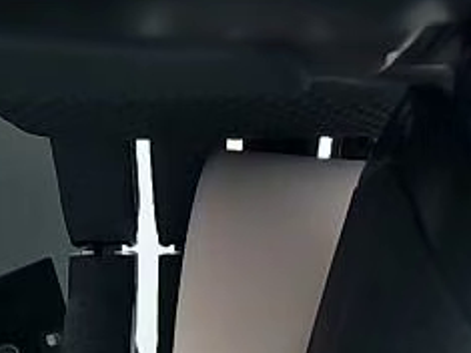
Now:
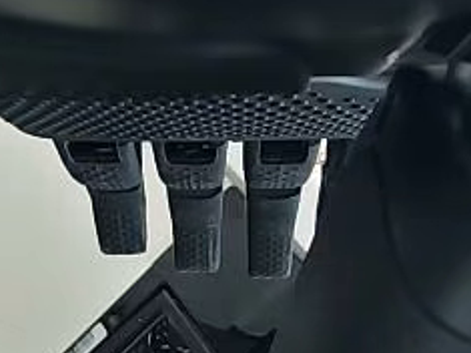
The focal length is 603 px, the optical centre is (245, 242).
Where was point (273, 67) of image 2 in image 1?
on the gripper
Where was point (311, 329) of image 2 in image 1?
on the gripper
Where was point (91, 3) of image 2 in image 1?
on the gripper
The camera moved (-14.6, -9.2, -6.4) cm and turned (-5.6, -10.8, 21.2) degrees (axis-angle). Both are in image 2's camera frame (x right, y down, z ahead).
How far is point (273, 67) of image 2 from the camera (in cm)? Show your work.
Match in image 1: it moves with the camera, so can't triangulate
Depth ≈ 5.7 cm
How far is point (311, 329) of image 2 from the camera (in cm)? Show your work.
Match in image 1: it moves with the camera, so can't triangulate
Depth ≈ 7.1 cm
